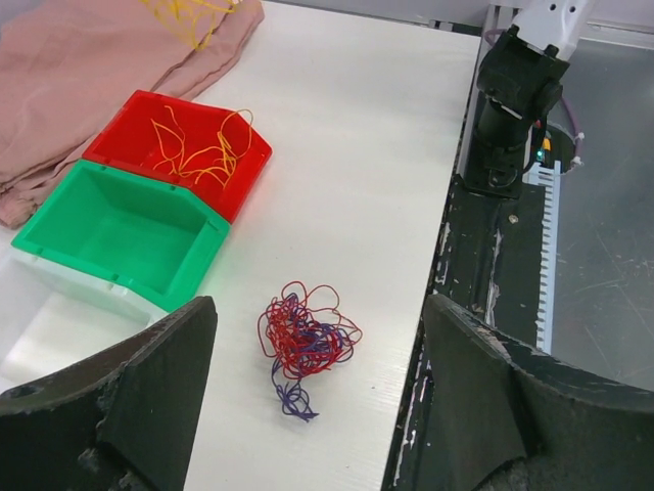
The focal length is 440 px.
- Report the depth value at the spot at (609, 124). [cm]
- 60.6 cm.
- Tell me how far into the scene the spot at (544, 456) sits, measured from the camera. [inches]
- 2.7 in.
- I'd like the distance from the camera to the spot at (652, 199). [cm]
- 54.1 cm.
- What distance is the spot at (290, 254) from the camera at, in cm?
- 51.5 cm.
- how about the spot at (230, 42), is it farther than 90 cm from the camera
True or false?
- False.
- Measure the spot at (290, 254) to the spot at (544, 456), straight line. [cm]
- 45.3 cm.
